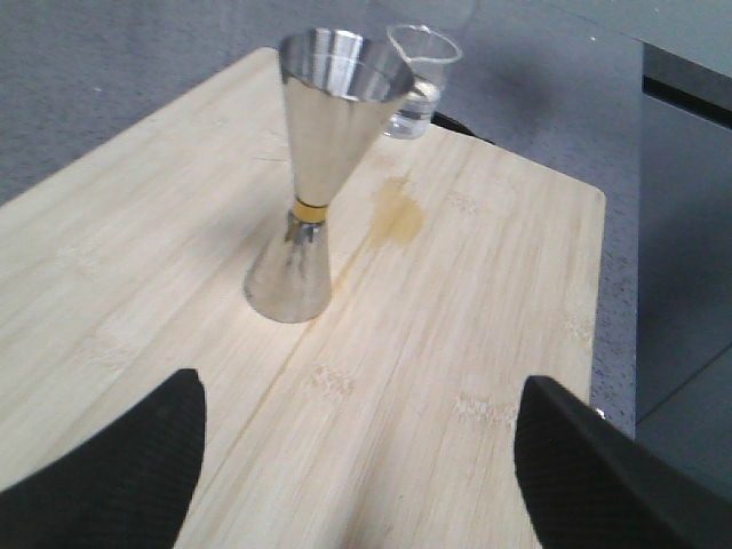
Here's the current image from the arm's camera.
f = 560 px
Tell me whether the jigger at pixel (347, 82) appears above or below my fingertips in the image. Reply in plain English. The jigger at pixel (347, 82) appears above the fingertips in the image.
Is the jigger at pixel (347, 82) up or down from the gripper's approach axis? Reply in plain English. Move the gripper up.
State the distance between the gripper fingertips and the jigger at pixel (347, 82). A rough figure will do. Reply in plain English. 135 millimeters, roughly.
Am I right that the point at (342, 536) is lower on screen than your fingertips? Yes.
